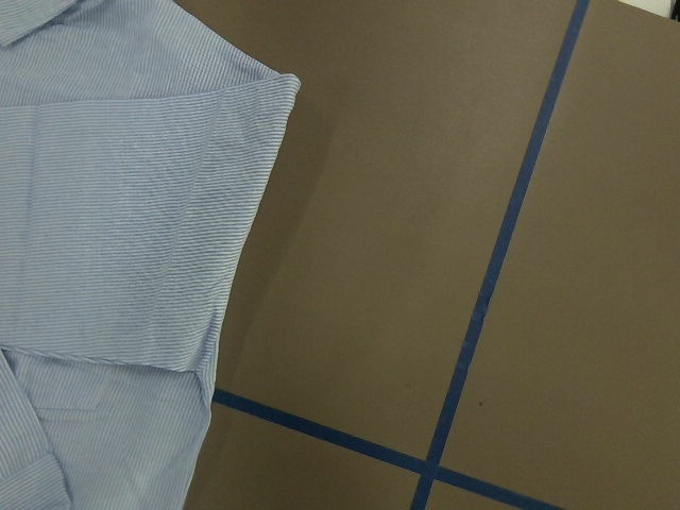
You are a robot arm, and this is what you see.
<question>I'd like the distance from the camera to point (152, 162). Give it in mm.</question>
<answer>About 371 mm from the camera.</answer>
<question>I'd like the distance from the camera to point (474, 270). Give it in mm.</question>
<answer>About 370 mm from the camera.</answer>
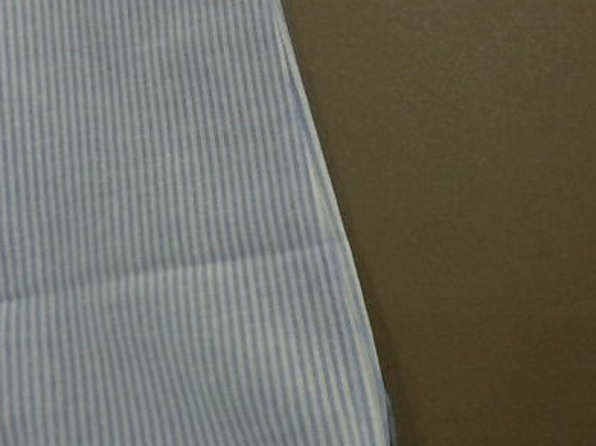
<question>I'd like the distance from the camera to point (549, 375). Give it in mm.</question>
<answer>About 161 mm from the camera.</answer>
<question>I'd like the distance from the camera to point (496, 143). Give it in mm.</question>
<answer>About 178 mm from the camera.</answer>
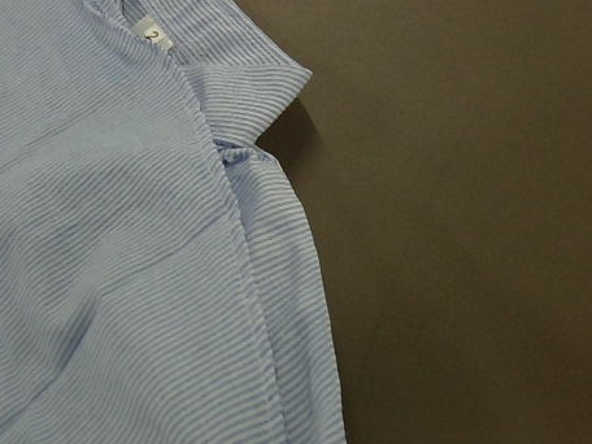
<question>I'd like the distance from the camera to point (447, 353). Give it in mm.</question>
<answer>About 252 mm from the camera.</answer>
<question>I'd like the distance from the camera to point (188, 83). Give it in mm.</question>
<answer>About 258 mm from the camera.</answer>
